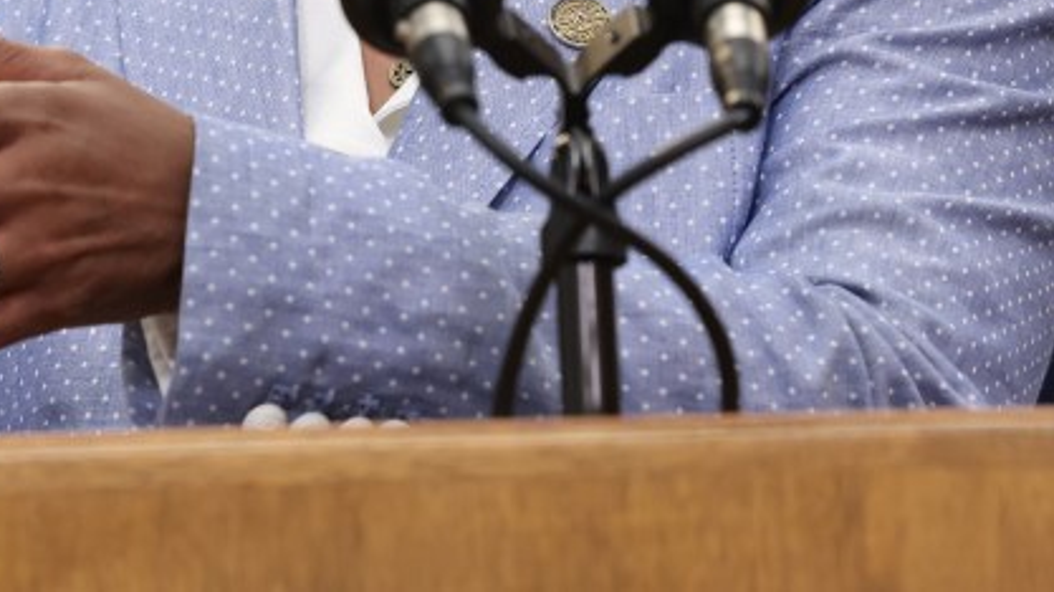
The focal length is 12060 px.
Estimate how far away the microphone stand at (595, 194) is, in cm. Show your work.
Edge pixels: (621, 19), (618, 414)
Physical size ≈ 11.3 cm
Size in pixels = sqrt((621 - 618)^2 + (414 - 19)^2) = 395 px
Distance = focal length * physical size / size in pixels = 12060 * 11.3 / 395 = 345.0 cm
